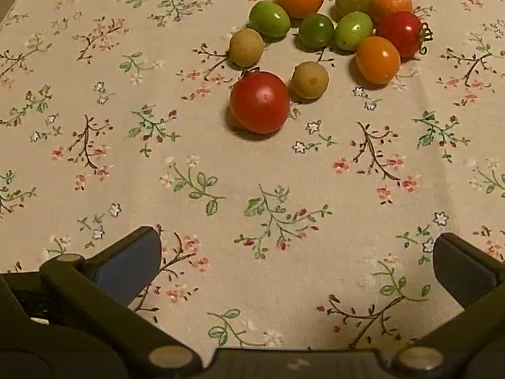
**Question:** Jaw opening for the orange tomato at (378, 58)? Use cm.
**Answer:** 3.4

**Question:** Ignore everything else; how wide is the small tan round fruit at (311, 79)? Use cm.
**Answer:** 2.4

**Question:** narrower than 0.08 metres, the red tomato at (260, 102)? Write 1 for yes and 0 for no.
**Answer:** 1

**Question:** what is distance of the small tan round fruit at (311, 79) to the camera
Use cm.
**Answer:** 28.4

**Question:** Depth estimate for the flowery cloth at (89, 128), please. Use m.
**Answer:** 0.282

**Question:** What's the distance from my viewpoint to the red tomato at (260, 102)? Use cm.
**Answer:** 26.4

